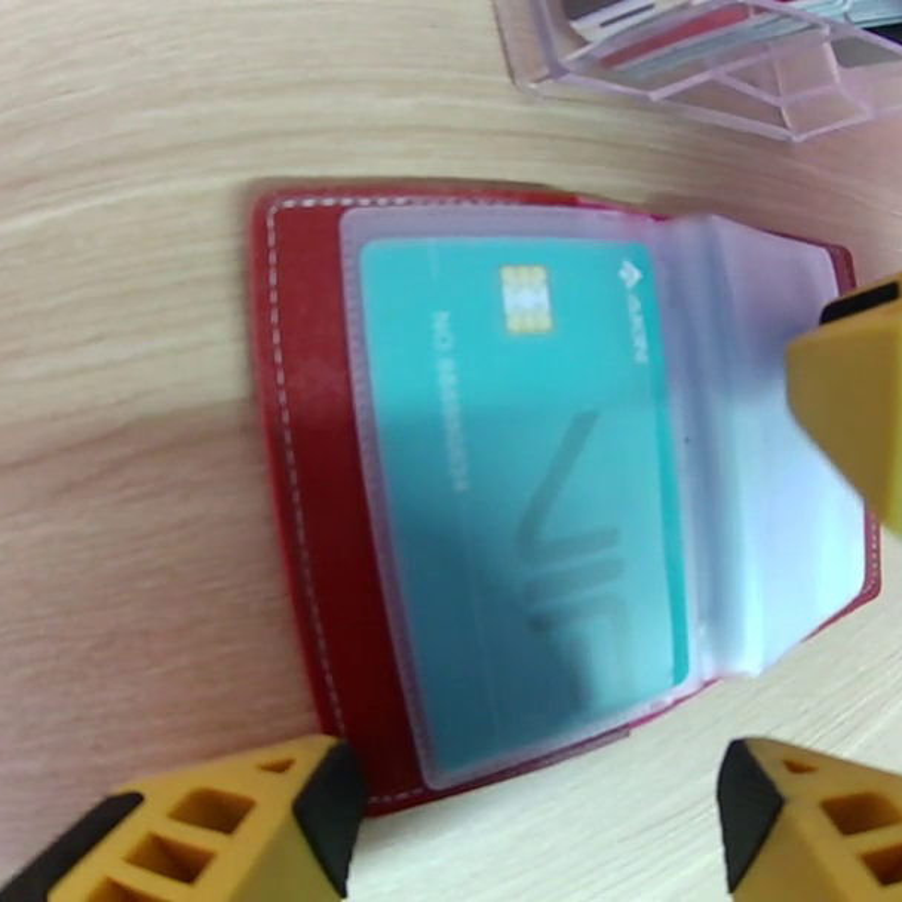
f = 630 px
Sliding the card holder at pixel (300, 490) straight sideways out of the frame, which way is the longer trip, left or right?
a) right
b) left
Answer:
a
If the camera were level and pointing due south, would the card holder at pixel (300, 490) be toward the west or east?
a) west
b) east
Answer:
b
